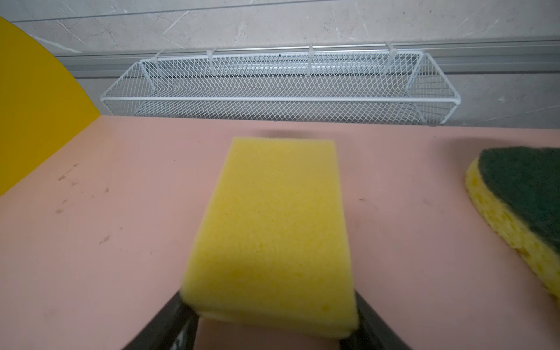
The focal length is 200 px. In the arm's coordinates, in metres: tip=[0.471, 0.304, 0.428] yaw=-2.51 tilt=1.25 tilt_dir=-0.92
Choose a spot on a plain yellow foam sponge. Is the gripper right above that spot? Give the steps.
Plain yellow foam sponge: at (269, 274)
Spot straight below the gripper: (271, 287)
Offset right in the picture ≈ 0.001 m
Offset up in the picture ≈ -0.005 m (measured parallel to the ground, though from here the point appears above the landing spot)
Picture right, in the arm's axes = (cos(yaw), sin(yaw)) = (cos(-2.51), sin(-2.51)) = (-0.807, -0.590)
Picture up, in the arm's axes = (-sin(yaw), cos(yaw)) = (0.590, -0.807)
Move = offset right × picture right + offset up × picture up = 0.001 × (-0.807, -0.590) + (-0.005) × (0.590, -0.807) = (-0.004, 0.003) m
Goal = tip + move = (0.471, 0.304) + (-0.004, 0.003) = (0.467, 0.307) m
Distance to move = √((-0.004)² + 0.003²) = 0.005 m
Lined up (within 0.02 m)? 0.005 < 0.02, so yes
